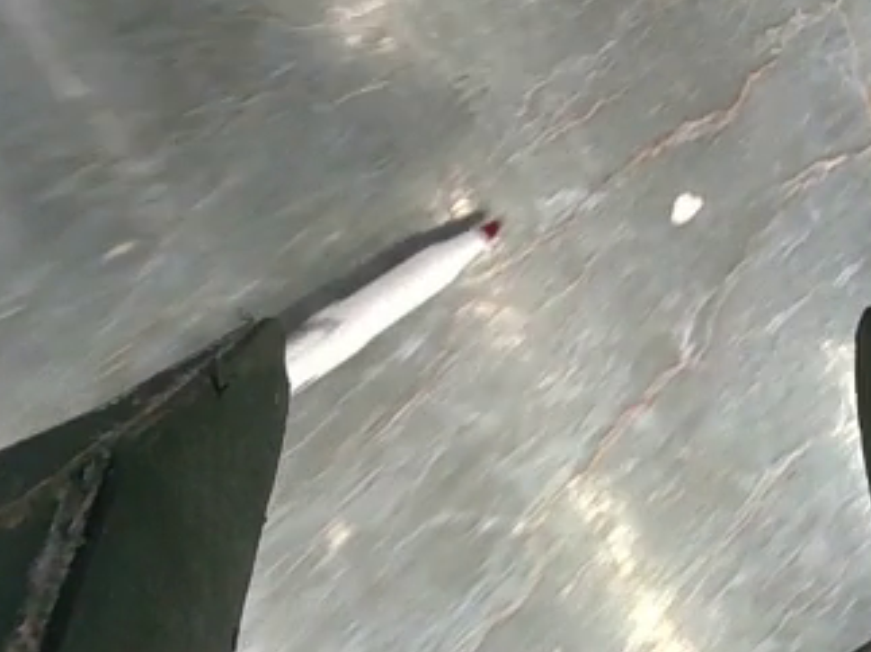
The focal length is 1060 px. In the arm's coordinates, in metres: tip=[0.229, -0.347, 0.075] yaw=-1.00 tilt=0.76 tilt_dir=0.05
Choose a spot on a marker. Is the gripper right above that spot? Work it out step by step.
Marker: pixel (346, 324)
Going straight down, the gripper lands at: (430, 246)
Offset right in the image ≈ -0.017 m
Offset up in the image ≈ -0.014 m
Image right, in the arm's axes = (cos(yaw), sin(yaw)) = (cos(-1.00), sin(-1.00)) = (0.540, -0.841)
Image up, in the arm's axes = (-sin(yaw), cos(yaw)) = (0.841, 0.540)
Move = offset right × image right + offset up × image up = -0.017 × (0.540, -0.841) + (-0.014) × (0.841, 0.540) = (-0.021, 0.007) m
New position = tip + move = (0.229, -0.347) + (-0.021, 0.007) = (0.208, -0.340) m
Length of the move = √((-0.021)² + 0.007²) = 0.022 m
Lined up (within 0.02 m)? 0.022 ≥ 0.02, so no
